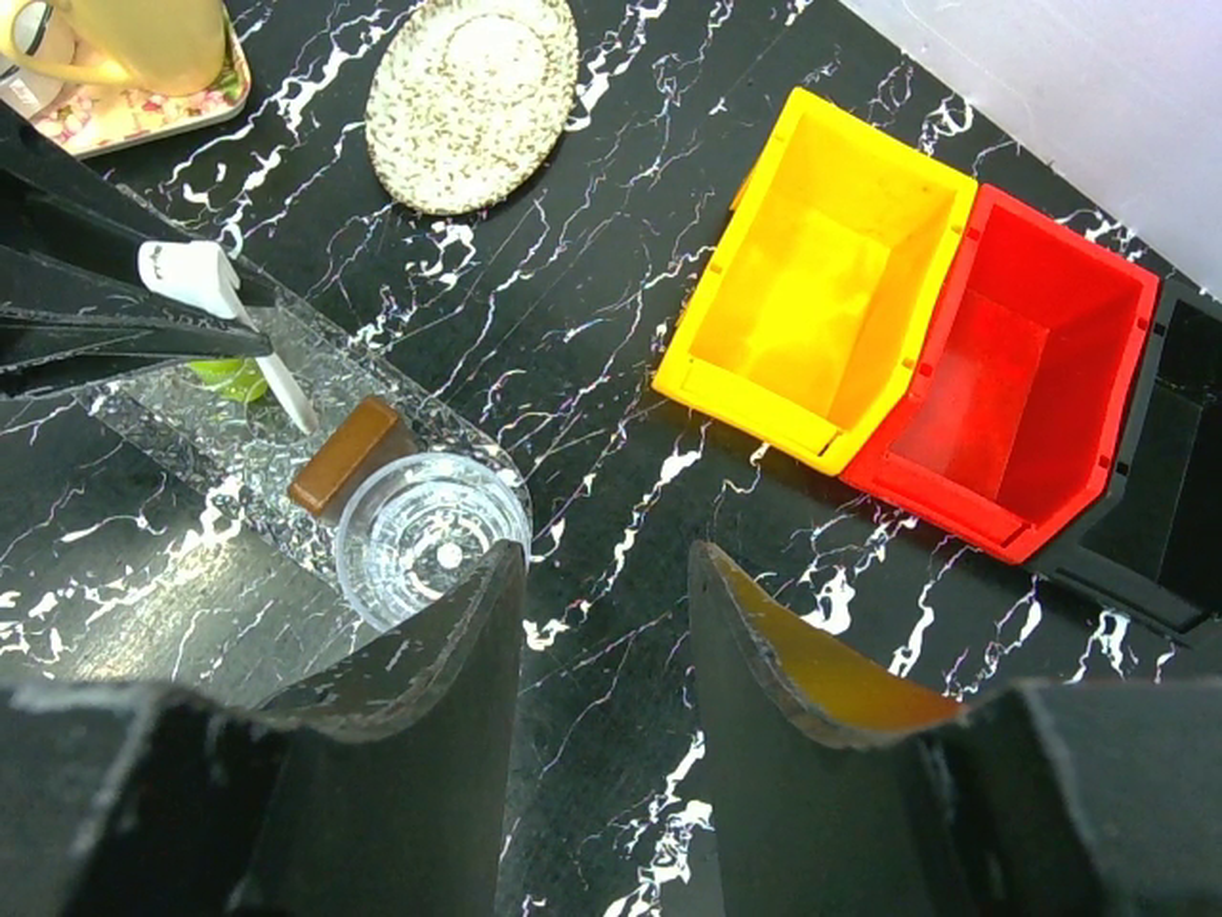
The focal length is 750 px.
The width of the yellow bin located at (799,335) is twelve centimetres.
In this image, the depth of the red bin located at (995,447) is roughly forty-eight centimetres.
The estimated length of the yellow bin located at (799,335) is eighteen centimetres.
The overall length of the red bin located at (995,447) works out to eighteen centimetres.
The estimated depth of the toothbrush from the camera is twenty-two centimetres.
